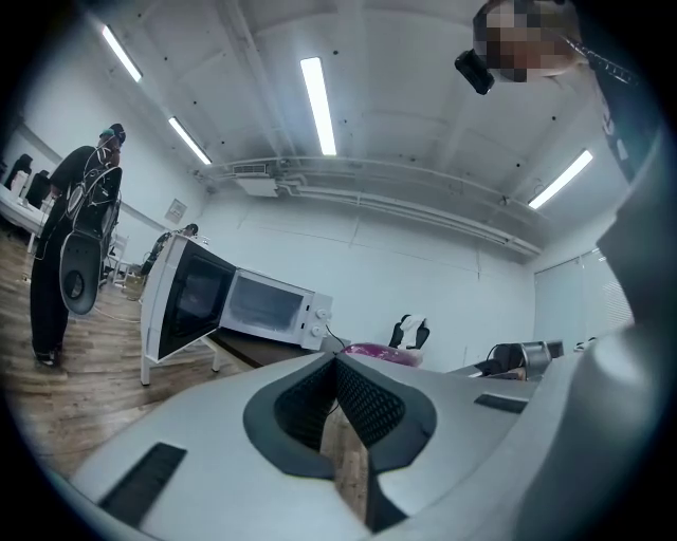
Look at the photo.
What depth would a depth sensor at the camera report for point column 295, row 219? Approximately 3.10 m.
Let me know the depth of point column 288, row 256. Approximately 2.87 m.
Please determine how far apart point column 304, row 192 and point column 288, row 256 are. Approximately 1.22 m.
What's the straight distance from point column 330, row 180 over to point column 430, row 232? Approximately 2.11 m.
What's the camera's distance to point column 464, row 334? Approximately 2.09 m.
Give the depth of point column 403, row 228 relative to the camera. Approximately 2.77 m.
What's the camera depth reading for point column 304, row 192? Approximately 2.75 m.
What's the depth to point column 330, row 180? Approximately 2.78 m.
